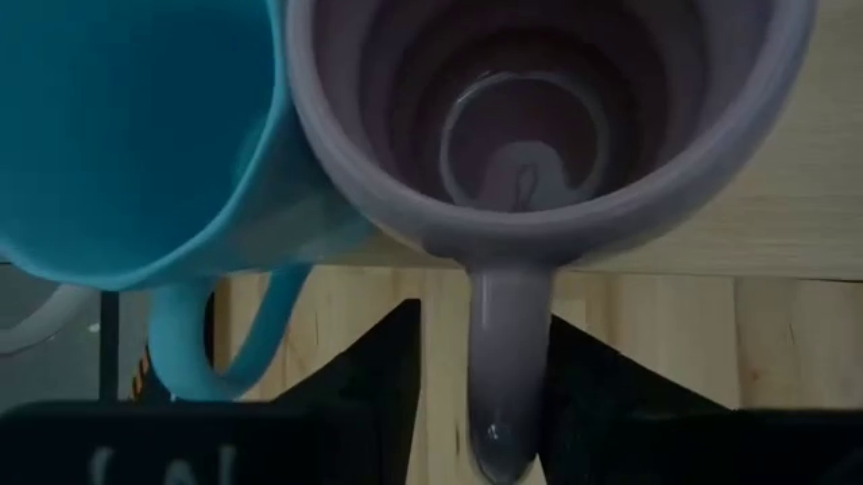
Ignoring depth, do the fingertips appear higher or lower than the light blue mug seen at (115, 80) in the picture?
lower
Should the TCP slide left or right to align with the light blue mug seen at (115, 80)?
left
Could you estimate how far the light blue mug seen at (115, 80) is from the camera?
11.5 cm
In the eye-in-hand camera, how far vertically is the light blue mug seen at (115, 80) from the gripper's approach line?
up by 5.8 cm
